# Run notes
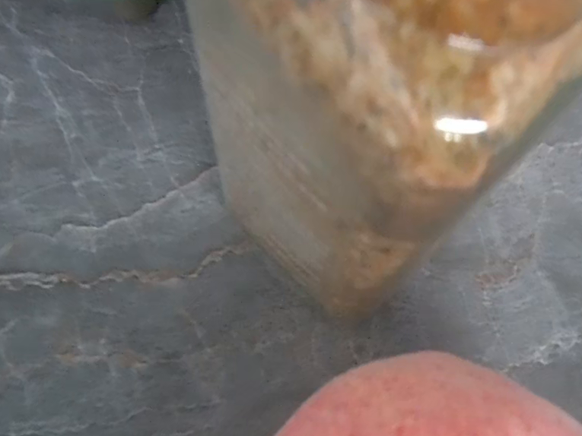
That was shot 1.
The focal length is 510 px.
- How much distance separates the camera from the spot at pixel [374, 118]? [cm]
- 5.9 cm
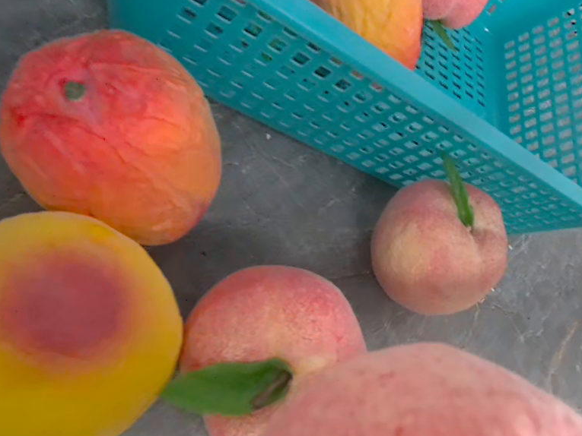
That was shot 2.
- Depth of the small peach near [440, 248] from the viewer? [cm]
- 25.6 cm
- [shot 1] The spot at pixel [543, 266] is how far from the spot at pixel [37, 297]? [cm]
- 13.3 cm
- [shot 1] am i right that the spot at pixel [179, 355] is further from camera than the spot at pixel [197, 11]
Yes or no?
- Yes
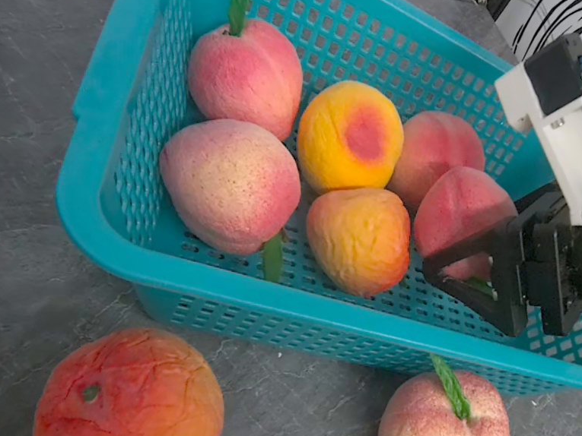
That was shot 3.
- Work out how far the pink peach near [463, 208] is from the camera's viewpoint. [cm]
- 32.0 cm
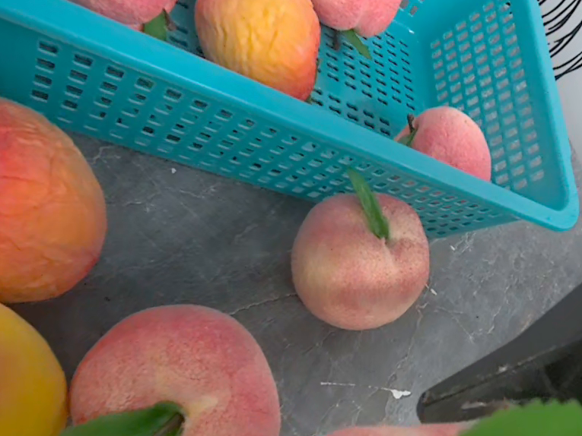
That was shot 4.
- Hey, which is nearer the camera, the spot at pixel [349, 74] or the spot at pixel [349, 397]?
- The spot at pixel [349, 397]
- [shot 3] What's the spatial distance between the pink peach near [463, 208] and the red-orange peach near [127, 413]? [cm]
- 21.8 cm
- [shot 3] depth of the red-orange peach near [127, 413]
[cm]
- 21.8 cm
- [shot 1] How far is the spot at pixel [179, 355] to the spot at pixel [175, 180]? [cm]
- 4.2 cm
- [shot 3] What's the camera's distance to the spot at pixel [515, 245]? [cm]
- 26.7 cm
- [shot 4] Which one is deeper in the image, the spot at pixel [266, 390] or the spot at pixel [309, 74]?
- The spot at pixel [309, 74]
